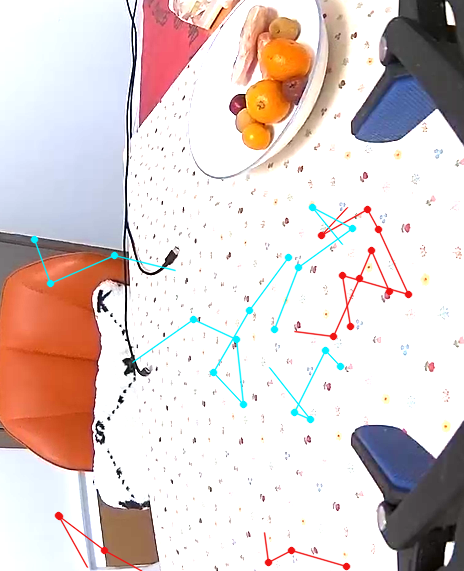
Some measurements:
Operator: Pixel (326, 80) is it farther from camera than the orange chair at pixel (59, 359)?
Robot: No.
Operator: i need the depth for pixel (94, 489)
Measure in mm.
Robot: It's about 1503 mm away.
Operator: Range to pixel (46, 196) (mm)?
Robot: It's about 1589 mm away.
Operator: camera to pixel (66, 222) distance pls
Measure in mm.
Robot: Roughly 1764 mm from the viewpoint.
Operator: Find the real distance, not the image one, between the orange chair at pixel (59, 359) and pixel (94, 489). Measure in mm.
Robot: They're about 799 mm apart.
